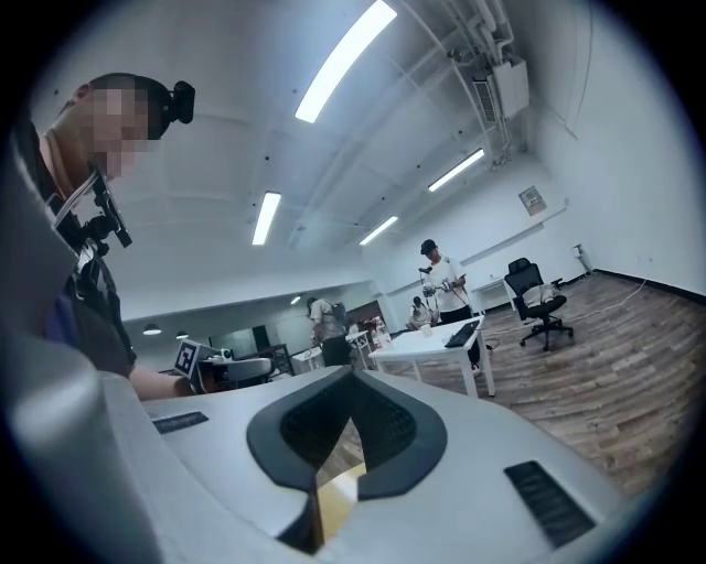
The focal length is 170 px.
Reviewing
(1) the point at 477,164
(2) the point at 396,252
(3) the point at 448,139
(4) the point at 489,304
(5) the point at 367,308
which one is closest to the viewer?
(3) the point at 448,139

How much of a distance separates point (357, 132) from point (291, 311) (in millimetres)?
8959

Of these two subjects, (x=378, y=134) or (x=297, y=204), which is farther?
(x=297, y=204)

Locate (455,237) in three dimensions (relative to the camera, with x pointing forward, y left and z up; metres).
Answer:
(4.175, -2.939, 1.194)

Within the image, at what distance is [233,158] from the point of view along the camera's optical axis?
6.716 feet

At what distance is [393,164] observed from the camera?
3029 mm

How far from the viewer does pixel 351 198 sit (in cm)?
378.2

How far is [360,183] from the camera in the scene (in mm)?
3367

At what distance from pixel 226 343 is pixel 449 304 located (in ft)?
31.807

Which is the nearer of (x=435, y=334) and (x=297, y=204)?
(x=435, y=334)

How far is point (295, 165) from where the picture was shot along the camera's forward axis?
261.5 cm

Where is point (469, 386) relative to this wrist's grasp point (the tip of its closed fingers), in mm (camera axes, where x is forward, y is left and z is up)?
(793, -836, -693)

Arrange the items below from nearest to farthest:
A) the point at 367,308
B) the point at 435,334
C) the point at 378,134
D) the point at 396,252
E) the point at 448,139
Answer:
the point at 435,334 < the point at 378,134 < the point at 448,139 < the point at 396,252 < the point at 367,308

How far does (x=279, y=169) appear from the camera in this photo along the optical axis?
2.573 metres

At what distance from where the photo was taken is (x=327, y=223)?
4.412 metres

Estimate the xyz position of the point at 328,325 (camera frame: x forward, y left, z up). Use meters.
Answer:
(2.632, 0.366, -0.746)

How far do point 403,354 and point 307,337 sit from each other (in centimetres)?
905.5

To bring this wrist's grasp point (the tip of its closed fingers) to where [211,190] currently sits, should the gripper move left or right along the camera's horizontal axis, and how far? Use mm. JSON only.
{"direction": "left", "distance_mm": 2656}

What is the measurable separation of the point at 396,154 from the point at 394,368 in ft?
14.014

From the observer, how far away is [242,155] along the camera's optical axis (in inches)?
81.86

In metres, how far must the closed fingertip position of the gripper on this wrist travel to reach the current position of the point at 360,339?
3.852

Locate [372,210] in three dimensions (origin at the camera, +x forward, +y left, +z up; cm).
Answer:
(440.4, -59.8, 191.1)

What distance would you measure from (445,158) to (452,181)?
980 millimetres

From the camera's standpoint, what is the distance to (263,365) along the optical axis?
25.2 cm

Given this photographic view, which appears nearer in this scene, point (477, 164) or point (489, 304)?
point (477, 164)

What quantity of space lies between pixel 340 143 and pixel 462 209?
361.3 centimetres

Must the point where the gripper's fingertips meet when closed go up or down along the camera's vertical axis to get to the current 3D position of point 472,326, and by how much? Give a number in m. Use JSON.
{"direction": "down", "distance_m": 0.318}
